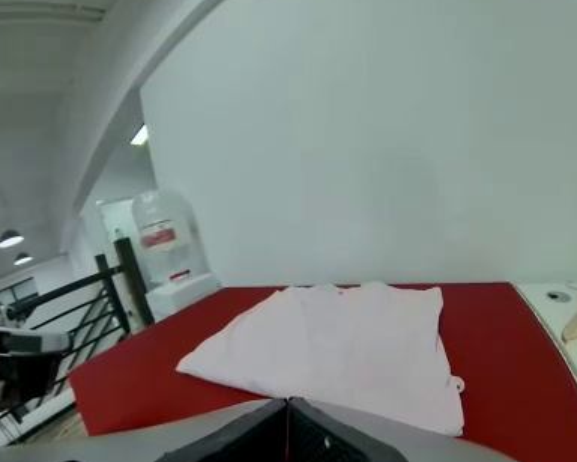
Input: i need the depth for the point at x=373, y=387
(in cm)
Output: 26.4
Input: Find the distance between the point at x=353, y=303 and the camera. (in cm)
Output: 59.3
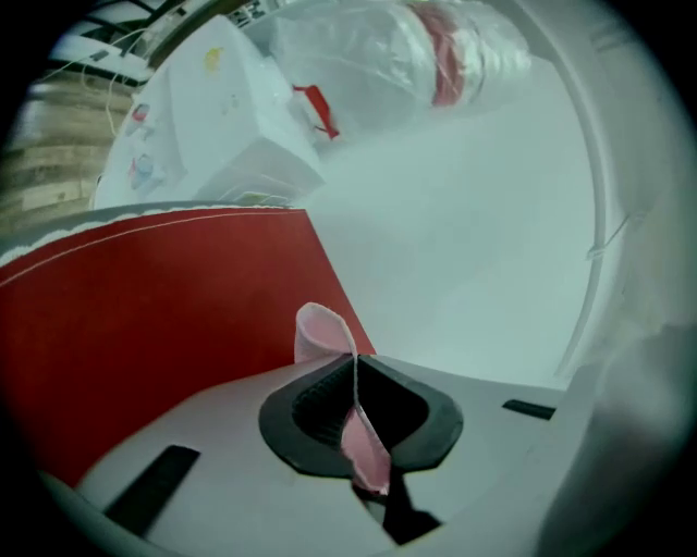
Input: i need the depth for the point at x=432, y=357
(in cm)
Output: 57.5
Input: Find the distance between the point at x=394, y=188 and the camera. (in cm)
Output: 37.4
